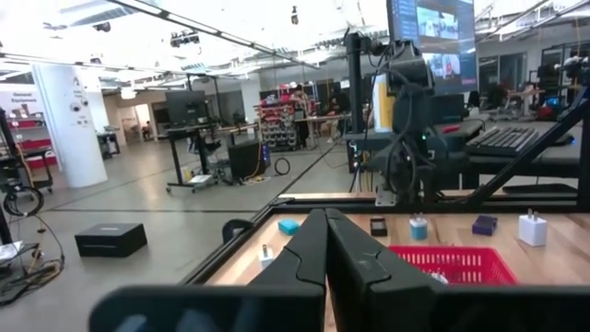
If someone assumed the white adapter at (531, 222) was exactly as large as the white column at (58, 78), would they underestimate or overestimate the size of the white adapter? overestimate
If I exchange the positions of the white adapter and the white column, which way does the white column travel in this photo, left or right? right
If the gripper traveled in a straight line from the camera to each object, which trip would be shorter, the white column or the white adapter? the white adapter
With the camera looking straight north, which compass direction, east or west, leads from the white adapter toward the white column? west
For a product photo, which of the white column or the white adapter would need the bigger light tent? the white column
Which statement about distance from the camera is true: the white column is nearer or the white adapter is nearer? the white adapter is nearer
